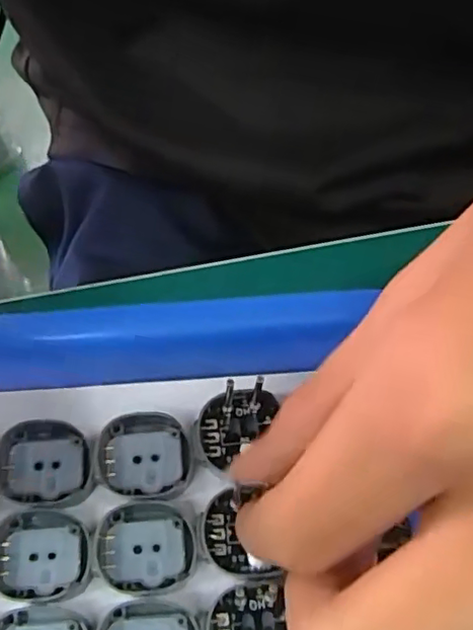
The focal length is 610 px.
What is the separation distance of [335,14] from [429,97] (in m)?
0.054

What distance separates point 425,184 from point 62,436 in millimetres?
208

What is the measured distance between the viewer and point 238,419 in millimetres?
179

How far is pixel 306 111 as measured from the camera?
29.9cm

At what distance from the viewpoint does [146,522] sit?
0.168 meters

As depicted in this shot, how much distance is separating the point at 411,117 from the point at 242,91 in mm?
78

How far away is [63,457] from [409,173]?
0.689 feet

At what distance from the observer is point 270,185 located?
0.317 metres

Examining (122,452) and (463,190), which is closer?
(122,452)

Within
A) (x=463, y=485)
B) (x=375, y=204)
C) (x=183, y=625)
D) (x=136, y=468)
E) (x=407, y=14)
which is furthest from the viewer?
(x=375, y=204)

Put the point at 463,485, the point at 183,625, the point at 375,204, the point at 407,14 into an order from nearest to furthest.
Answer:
1. the point at 463,485
2. the point at 183,625
3. the point at 407,14
4. the point at 375,204

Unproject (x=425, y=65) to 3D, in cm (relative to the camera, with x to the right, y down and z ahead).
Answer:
(7.9, -10.3, 28.0)

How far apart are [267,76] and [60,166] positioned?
12.3 cm

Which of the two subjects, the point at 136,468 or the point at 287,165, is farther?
the point at 287,165

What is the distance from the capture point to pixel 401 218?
305 mm

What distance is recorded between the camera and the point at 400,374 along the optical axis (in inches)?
3.42

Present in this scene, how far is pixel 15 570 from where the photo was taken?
162 millimetres

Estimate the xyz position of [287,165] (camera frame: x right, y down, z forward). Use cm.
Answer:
(2.4, -7.1, 31.1)

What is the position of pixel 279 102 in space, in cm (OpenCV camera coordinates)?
(1.9, -9.6, 30.0)

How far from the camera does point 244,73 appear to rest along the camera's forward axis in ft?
0.974

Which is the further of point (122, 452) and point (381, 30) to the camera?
point (381, 30)

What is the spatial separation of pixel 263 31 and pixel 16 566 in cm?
24.2

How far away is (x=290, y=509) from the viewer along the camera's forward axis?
10.8cm
